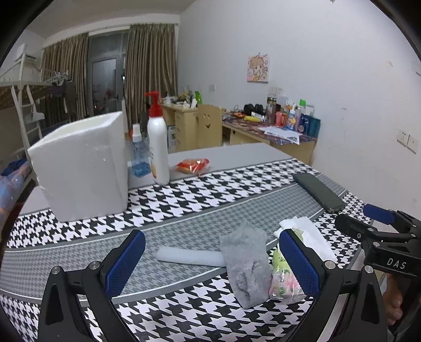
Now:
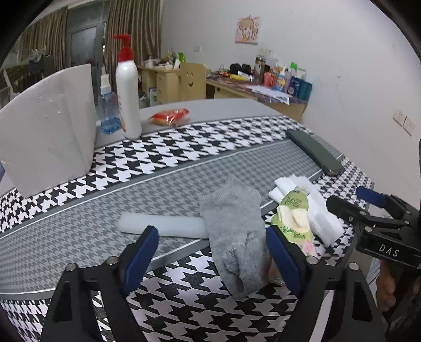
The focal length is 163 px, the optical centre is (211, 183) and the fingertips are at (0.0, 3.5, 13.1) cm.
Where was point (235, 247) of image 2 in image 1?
[244, 271]
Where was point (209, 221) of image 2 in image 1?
[227, 253]
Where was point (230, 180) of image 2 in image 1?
[243, 223]
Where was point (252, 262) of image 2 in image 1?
[256, 282]
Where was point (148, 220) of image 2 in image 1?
[180, 252]
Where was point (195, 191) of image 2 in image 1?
[216, 231]
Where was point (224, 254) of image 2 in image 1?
[237, 277]
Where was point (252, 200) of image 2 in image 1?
[259, 238]
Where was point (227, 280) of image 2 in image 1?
[239, 296]
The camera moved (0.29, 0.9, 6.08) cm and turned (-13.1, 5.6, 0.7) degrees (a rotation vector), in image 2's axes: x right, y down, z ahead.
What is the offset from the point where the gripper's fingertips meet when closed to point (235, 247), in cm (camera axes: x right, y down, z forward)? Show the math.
Same point in image 1: (244, 271)
Lens distortion: too large to triangulate
Depth ≈ 11.1 cm
Right of the camera ≈ 1.7 cm
Down from the camera ≈ 4.7 cm
From the fingertips = (right, down, depth) - fingertips = (1.7, 4.7, 11.1) - (0.0, 3.5, 13.1) = (1.7, 1.2, -2.0) cm
Would closing now pinch that exact spot? yes
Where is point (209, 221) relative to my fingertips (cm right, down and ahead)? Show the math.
Same point in image 1: (227, 253)
Lens distortion: small
Corrected for the turn = (227, 253) rotated by (13.1, -5.6, -0.7) degrees = (211, 212)
Shift in y = 212 - 221 = -9 px, too small to triangulate
Depth ≈ 15.5 cm
Right of the camera = (x - centre x) × depth / focal length = (209 - 211) × 15.5 / 163 = -0.2 cm
Down from the camera = (y - centre y) × depth / focal length = (221 - 183) × 15.5 / 163 = 3.6 cm
From the fingertips = (right, down, depth) - fingertips = (-0.2, 3.6, 15.5) - (0.0, 3.5, 13.1) = (-0.2, 0.1, 2.4) cm
Would closing now pinch that exact spot? no
